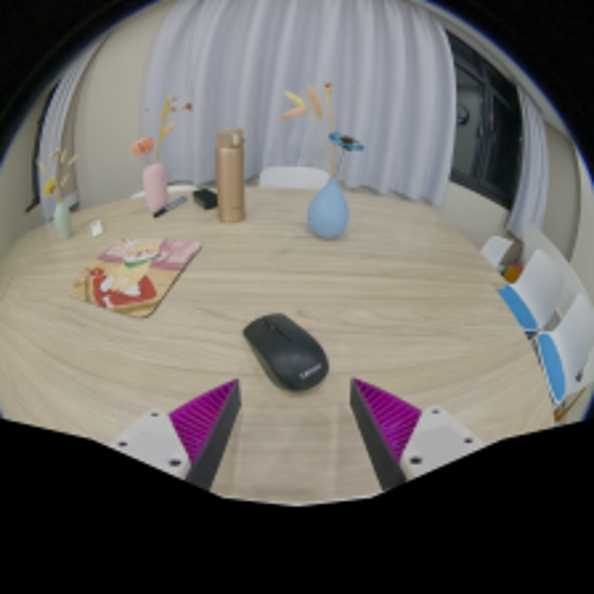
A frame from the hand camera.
**Does the black computer mouse fit in 3 centimetres of space side to side?**
no

**Please report the distance between the lens and the pen. Give it in centimetres.**
59.4 centimetres

**Between the black computer mouse and the blue vase at pixel <330, 216>, which is nearer the lens?**
the black computer mouse

